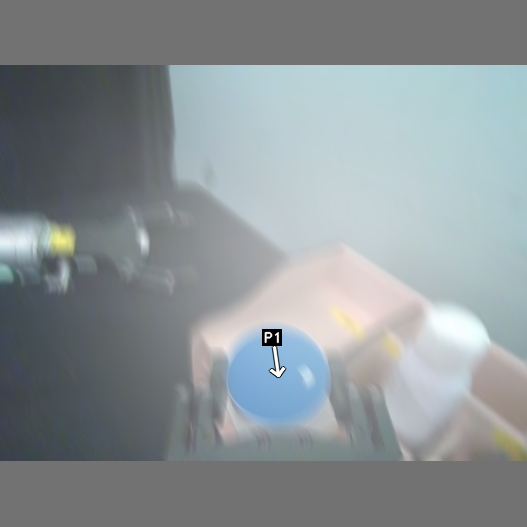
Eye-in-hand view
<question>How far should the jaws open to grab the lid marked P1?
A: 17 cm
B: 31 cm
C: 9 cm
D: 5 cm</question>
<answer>D</answer>
